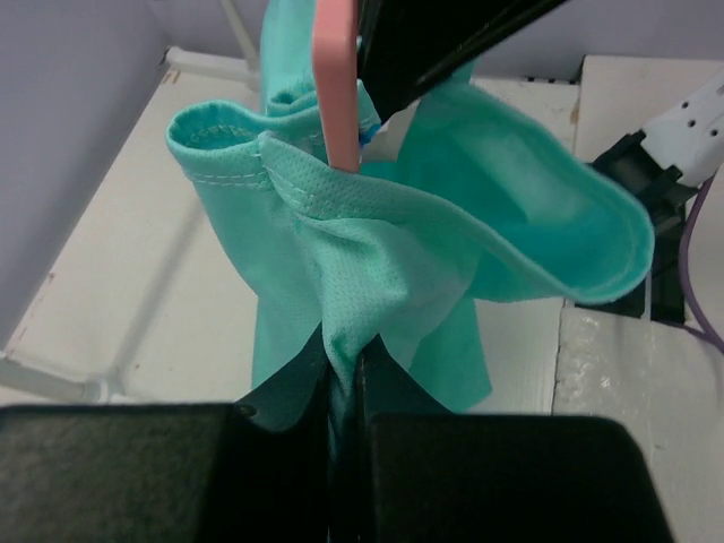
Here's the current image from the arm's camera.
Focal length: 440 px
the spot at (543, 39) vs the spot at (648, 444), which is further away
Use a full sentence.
Ranking the spot at (543, 39) and the spot at (648, 444) by depth, the farther comes out as the spot at (543, 39).
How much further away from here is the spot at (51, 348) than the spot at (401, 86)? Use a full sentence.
The additional distance from the camera to the spot at (51, 348), beyond the spot at (401, 86), is 0.47m.
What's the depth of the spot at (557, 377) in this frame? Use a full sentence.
The depth at the spot at (557, 377) is 0.47m.
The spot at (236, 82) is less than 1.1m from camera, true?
yes
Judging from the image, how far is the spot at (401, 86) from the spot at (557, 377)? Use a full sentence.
Between the spot at (401, 86) and the spot at (557, 377), the distance is 0.44m.
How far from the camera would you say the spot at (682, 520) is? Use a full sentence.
The spot at (682, 520) appears at a camera distance of 0.40m.
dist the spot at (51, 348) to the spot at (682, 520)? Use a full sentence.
The distance of the spot at (51, 348) from the spot at (682, 520) is about 0.75m.
